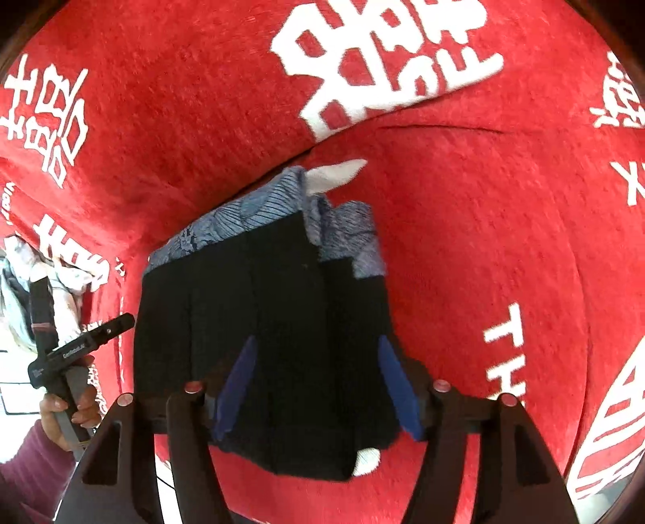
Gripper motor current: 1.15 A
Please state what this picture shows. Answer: The picture shows a folded dark garment with a blue-grey patterned band lying on a red fabric with white characters and patterns, with black gripper parts in the foreground.
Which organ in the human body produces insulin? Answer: The pancreas
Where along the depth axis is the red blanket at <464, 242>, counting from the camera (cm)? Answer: 16.8
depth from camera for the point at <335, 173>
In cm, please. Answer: 21.9
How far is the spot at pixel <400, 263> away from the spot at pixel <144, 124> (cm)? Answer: 27.6
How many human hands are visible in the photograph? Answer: One hand
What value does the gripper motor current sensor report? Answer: 1.15 A
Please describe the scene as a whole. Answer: A dark folded garment rests on a plush red covering decorated with white lettering and designs. Black gripper jaws with blue inner surfaces extend from the bottom of the view. At the left, a hand emerging from a purple sleeve holds another black device, near some pale crumpled fabric.
